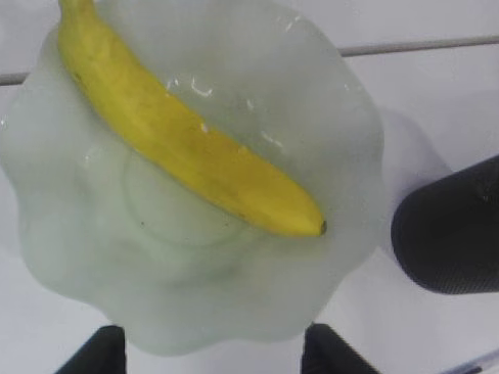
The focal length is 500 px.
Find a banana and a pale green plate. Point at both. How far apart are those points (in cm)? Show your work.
Banana: pixel (186, 143), depth ≈ 29.8 cm
Pale green plate: pixel (84, 256), depth ≈ 30.4 cm
Gap across the image ≈ 9.2 cm
Depth gap = 30.4 - 29.8 = 0.6 cm
Straight-line distance = sqrt(gap across the image^2 + depth gap^2) = sqrt(9.2^2 + 0.6^2) = 9.2 cm
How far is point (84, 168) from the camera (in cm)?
31.2
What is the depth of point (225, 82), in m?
0.331
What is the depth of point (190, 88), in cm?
33.2
